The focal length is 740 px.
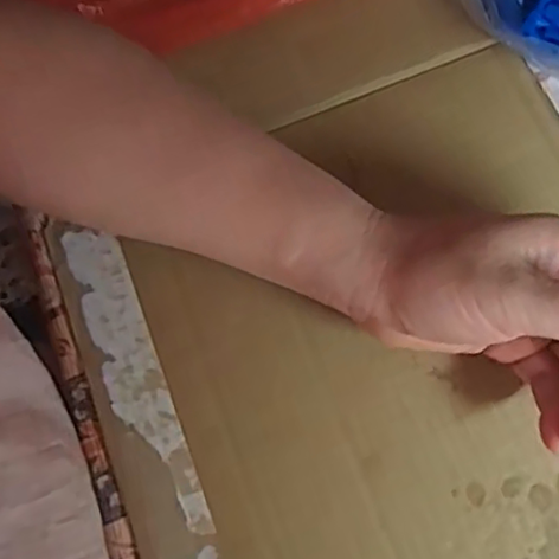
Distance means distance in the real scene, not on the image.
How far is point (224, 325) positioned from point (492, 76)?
0.603 ft

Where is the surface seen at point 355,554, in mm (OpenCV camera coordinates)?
(31, 107, 311)

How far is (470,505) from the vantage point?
31.4cm

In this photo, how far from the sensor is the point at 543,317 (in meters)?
0.25

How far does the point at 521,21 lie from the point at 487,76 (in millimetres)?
34

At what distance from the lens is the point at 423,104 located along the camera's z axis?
36.4cm

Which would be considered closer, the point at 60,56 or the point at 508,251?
the point at 508,251

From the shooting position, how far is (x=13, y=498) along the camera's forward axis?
10.56 inches

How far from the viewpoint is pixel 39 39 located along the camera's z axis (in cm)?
29.7

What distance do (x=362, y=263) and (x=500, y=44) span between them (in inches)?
6.65

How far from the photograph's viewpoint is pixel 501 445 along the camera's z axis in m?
0.32

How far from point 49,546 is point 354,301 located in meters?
0.13

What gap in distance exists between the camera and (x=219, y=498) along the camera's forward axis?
319 millimetres

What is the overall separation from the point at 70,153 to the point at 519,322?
0.600 ft

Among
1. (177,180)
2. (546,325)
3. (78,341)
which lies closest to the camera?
(546,325)

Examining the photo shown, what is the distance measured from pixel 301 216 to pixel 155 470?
0.409ft

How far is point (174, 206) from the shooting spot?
295 millimetres

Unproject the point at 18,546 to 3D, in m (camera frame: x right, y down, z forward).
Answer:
(-0.084, 0.085, 0.263)

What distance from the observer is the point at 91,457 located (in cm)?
33.0

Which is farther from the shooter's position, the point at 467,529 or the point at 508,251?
the point at 467,529

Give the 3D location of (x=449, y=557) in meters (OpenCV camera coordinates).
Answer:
(0.068, 0.108, 0.309)

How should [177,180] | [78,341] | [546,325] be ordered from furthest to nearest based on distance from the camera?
1. [78,341]
2. [177,180]
3. [546,325]
